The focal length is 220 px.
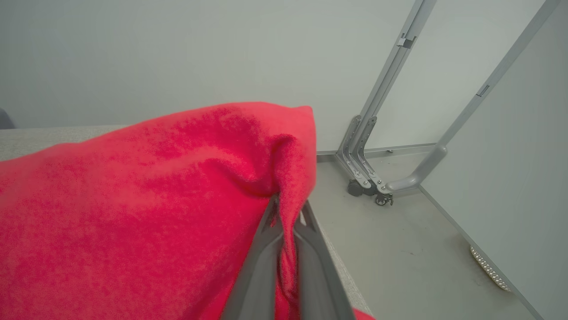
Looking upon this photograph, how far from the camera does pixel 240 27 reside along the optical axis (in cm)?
48.8

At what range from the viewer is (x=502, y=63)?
0.51 m

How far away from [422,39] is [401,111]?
256 millimetres

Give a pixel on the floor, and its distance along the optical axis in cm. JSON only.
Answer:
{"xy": [399, 240], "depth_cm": 68.6}

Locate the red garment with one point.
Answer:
(155,191)

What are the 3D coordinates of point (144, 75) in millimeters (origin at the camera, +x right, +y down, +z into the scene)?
(-310, -230, 487)

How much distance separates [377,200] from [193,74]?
0.69 metres

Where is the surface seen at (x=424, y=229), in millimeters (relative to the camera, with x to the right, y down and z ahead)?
(490, 179, 743)

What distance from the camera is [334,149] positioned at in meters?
0.88

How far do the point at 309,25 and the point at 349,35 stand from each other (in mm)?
124

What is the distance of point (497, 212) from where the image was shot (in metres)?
0.56

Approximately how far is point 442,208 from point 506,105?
0.34 meters

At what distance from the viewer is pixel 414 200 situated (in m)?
0.84

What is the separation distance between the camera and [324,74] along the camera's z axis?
2.091 ft

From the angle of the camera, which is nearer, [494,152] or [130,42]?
[130,42]

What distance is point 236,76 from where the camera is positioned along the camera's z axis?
558 millimetres

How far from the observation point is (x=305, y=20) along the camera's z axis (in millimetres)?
522

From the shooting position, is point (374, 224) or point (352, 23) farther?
point (374, 224)

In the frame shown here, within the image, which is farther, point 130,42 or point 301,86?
point 301,86
